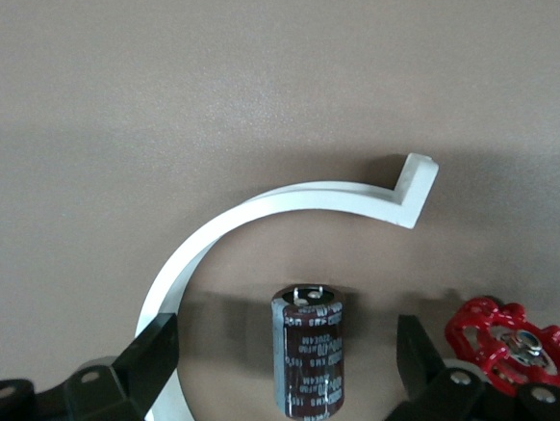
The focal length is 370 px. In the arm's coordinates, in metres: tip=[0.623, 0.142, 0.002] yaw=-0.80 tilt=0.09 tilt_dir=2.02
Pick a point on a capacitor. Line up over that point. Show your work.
Capacitor: at (306, 310)
Spot straight below the gripper: (287, 335)
Error right in the image ≈ 0.011 m
Error up in the image ≈ 0.019 m
Image right, in the arm's axes = (cos(yaw), sin(yaw)) = (cos(-0.80), sin(-0.80)) = (0.697, -0.717)
Image up, in the arm's axes = (-sin(yaw), cos(yaw)) = (0.717, 0.697)
Move = error right × image right + error up × image up = 0.011 × (0.697, -0.717) + 0.019 × (0.717, 0.697) = (0.021, 0.005) m
New position = tip + move = (0.623, 0.142) + (0.021, 0.005) = (0.644, 0.147) m
Length of the move = √(0.021² + 0.005²) = 0.022 m
Lined up to begin with (within 0.02 m)? 0.022 ≥ 0.02, so no
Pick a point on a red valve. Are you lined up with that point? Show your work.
Red valve: at (493, 336)
Spot straight below the gripper: (287, 335)
Error right in the image ≈ 0.081 m
Error up in the image ≈ 0.008 m
Image right, in the arm's axes = (cos(yaw), sin(yaw)) = (cos(-0.80), sin(-0.80)) = (0.697, -0.717)
Image up, in the arm's axes = (-sin(yaw), cos(yaw)) = (0.717, 0.697)
Move = error right × image right + error up × image up = 0.081 × (0.697, -0.717) + 0.008 × (0.717, 0.697) = (0.062, -0.053) m
New position = tip + move = (0.623, 0.142) + (0.062, -0.053) = (0.685, 0.089) m
Length of the move = √(0.062² + (-0.053)²) = 0.082 m
Lined up (within 0.02 m)? 0.082 ≥ 0.02, so no
